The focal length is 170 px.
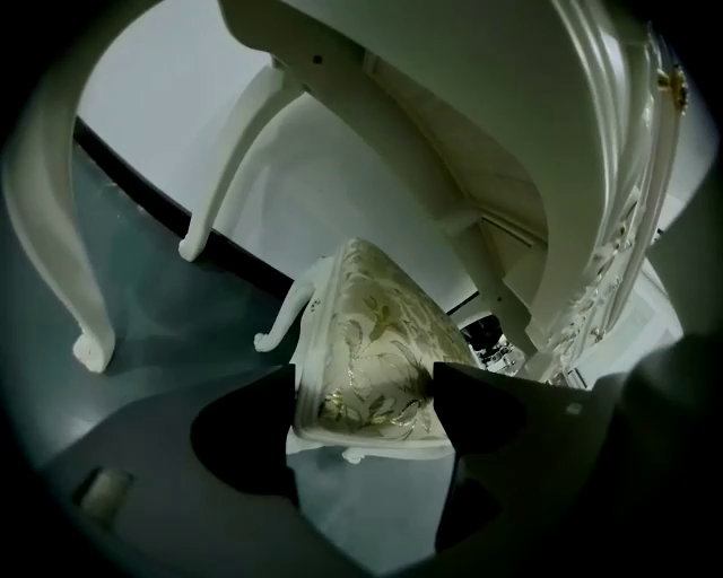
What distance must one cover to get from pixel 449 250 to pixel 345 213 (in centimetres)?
34.8

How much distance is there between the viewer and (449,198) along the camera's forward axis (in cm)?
31.2

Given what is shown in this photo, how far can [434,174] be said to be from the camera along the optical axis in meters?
0.285

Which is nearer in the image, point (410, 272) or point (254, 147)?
point (254, 147)

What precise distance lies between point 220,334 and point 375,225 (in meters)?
0.510

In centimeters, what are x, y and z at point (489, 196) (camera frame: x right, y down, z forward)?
(22.1, -15.7, 23.9)

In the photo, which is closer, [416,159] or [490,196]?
[490,196]

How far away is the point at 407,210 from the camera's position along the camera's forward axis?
428mm

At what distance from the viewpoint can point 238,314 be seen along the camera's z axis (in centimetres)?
43.4

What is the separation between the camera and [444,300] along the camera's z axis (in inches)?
26.68

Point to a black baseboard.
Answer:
[125, 168]

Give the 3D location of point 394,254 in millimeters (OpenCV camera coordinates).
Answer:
(97, -98, 515)

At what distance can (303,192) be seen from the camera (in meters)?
0.375

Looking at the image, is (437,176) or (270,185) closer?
(437,176)

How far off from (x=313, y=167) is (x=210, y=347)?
19.71 inches

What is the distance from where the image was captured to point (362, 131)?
24.0 centimetres

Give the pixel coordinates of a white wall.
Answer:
[170, 102]

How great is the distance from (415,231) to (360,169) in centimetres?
22.6

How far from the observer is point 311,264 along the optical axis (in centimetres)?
50.9
